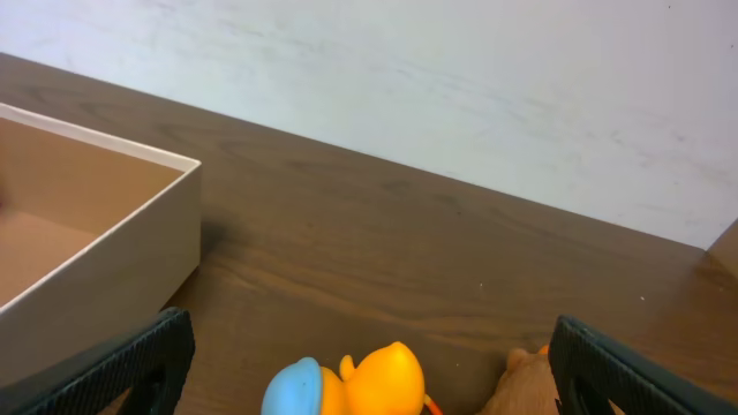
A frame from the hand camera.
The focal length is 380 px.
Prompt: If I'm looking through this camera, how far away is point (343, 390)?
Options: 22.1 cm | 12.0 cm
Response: 22.1 cm

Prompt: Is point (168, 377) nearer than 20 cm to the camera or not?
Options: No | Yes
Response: Yes

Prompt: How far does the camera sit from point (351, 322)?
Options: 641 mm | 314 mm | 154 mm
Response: 314 mm

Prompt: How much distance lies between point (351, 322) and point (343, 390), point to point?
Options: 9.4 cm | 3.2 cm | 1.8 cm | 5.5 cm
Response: 9.4 cm

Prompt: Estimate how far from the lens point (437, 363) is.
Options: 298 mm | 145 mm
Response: 298 mm

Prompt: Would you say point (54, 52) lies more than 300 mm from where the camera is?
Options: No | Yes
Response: Yes

